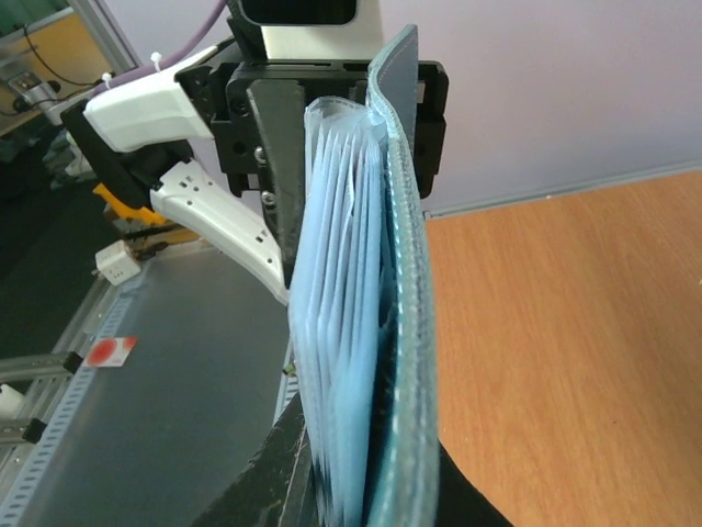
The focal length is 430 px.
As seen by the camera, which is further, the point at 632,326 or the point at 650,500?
the point at 632,326

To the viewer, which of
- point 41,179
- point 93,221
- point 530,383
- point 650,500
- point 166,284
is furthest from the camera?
point 41,179

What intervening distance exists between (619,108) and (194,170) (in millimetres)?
616

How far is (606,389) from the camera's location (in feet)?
1.484

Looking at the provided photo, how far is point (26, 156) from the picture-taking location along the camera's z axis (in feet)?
12.289

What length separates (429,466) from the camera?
0.182 feet

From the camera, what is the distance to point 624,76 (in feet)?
2.005

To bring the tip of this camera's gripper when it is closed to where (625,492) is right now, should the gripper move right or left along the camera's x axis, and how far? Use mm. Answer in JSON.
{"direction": "right", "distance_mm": 251}

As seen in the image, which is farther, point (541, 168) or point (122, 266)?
point (122, 266)

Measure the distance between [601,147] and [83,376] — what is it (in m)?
0.914

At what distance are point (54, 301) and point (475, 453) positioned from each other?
8.759 feet

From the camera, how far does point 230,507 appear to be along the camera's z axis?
0.173 feet

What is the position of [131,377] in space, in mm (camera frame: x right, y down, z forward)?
(-333, 180, 658)

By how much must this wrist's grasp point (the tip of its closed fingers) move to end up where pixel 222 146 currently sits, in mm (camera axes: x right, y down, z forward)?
(-58, -86, 101)

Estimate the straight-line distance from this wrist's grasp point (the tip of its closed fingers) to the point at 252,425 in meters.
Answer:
0.493

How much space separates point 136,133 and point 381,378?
0.415 m

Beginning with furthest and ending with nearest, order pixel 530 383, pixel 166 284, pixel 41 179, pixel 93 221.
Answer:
1. pixel 41 179
2. pixel 93 221
3. pixel 166 284
4. pixel 530 383

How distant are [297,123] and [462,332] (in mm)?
453

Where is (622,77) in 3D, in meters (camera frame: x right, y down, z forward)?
(0.394, -0.262, 0.613)

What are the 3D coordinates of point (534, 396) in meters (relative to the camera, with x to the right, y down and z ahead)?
(0.204, 0.149, 0.469)

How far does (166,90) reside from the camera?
329 millimetres

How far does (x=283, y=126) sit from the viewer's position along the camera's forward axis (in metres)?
0.152

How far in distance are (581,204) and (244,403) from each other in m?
0.563

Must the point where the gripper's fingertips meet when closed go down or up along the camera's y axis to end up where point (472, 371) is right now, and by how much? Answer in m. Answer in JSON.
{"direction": "down", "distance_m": 0.098}

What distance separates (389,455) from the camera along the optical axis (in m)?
0.057

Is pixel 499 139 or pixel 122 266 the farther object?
pixel 122 266

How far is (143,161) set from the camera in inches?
18.14
